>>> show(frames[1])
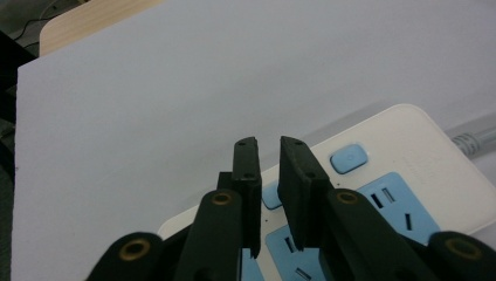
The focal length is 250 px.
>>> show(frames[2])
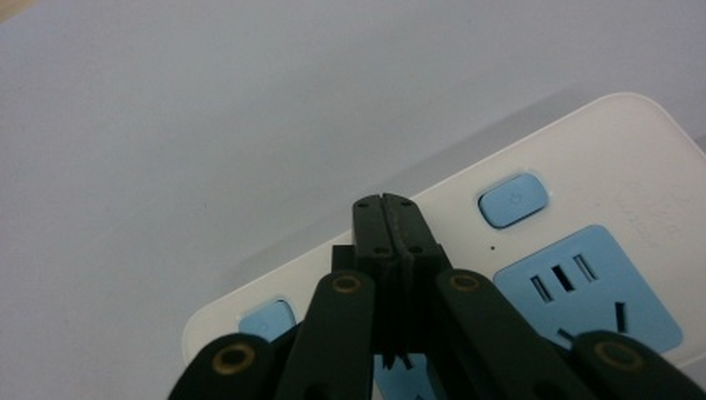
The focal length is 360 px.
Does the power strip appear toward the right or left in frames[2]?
Right

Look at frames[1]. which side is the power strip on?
Right

